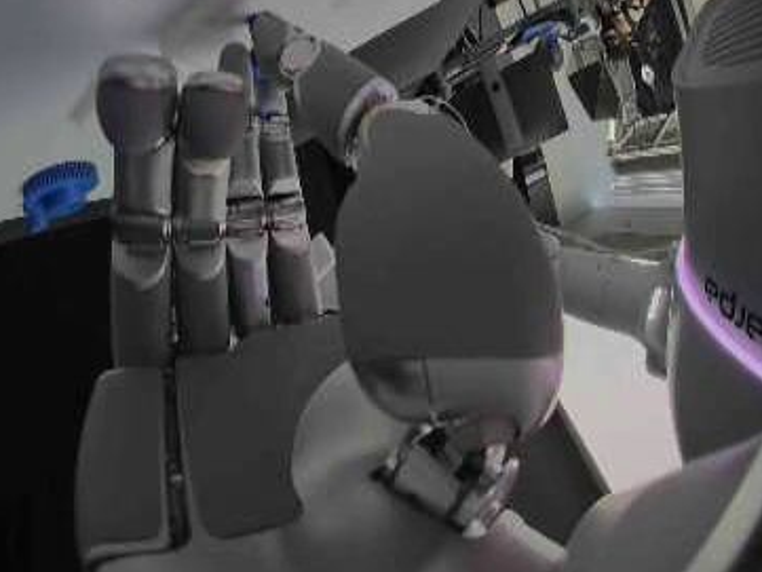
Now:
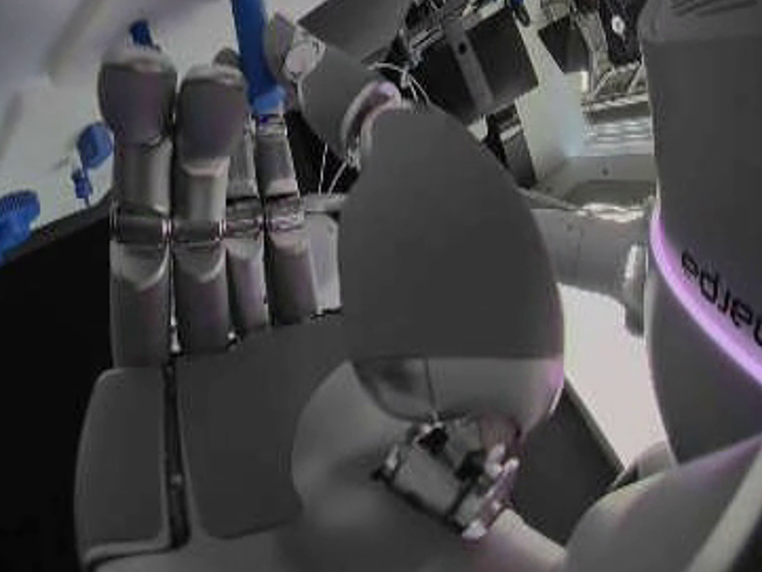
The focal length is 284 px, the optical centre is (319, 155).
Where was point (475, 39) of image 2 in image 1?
[509, 79]
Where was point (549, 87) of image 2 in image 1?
[577, 133]
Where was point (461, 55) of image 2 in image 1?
[494, 94]
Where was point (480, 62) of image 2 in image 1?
[512, 102]
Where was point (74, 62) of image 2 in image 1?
[181, 38]
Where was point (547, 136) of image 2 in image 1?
[572, 182]
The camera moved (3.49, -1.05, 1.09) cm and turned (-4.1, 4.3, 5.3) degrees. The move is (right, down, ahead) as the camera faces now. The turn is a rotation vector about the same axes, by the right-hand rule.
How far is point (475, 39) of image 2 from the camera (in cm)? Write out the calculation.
Same point in image 1: (509, 79)
Lens distortion: too large to triangulate
Depth ≈ 104.0 cm
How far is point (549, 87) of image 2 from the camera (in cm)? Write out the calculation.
Same point in image 1: (577, 133)
Lens distortion: too large to triangulate
Depth ≈ 255.5 cm
